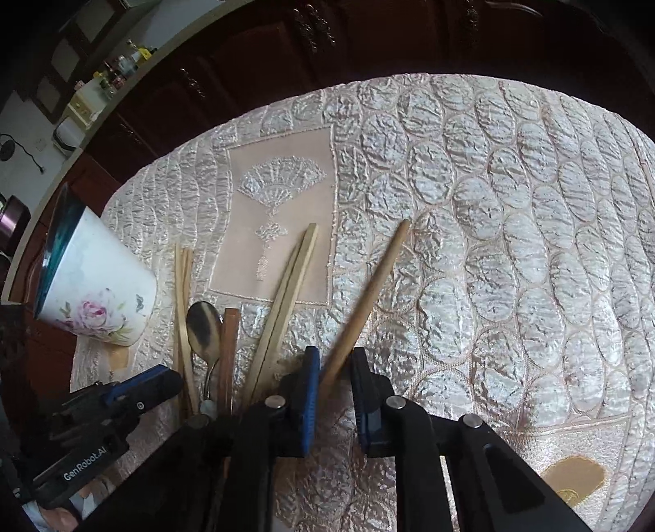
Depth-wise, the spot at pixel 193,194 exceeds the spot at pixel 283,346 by 7.5 centimeters.
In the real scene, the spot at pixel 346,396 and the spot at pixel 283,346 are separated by 4.5 centimeters, point to point.
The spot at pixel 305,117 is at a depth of 16.0 centimeters.
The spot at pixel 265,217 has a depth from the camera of 17.8 centimeters.
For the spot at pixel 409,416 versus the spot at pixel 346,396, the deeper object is the spot at pixel 346,396.
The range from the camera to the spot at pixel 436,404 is 10.1 centimeters.
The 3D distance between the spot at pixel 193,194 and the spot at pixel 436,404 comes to 26.3 centimeters.
